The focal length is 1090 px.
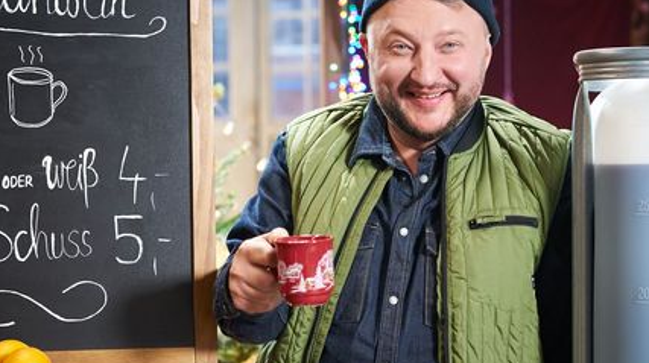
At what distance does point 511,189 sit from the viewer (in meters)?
1.96

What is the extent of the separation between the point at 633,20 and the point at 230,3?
2.89 m

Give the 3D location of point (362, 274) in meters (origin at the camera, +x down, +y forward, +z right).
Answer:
(0.17, 2.00, 0.07)

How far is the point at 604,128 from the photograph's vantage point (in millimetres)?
1694

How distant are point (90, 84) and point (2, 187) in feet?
0.79

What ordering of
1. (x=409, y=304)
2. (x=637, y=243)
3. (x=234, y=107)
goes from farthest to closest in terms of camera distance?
(x=234, y=107) > (x=409, y=304) > (x=637, y=243)

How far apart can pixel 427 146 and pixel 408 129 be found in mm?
78

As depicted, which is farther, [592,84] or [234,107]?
[234,107]

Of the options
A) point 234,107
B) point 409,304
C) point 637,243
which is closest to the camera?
point 637,243

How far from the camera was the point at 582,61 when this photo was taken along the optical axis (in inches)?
67.6

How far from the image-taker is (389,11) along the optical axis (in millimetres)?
1967

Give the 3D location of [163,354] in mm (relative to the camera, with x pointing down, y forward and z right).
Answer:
(310, 1964, -288)

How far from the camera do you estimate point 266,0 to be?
7.41 meters

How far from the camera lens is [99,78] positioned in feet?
6.49

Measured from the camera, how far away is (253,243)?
6.14 feet

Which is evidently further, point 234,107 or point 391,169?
point 234,107

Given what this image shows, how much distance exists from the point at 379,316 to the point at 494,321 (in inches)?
8.5

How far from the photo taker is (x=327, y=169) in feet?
6.79

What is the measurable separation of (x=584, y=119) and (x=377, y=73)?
1.41 ft

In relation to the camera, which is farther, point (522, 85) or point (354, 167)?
point (522, 85)

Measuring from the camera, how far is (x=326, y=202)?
2034 mm

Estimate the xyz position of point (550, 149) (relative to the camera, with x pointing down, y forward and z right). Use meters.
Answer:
(-0.06, 2.00, 0.42)

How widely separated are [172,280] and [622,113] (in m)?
0.84
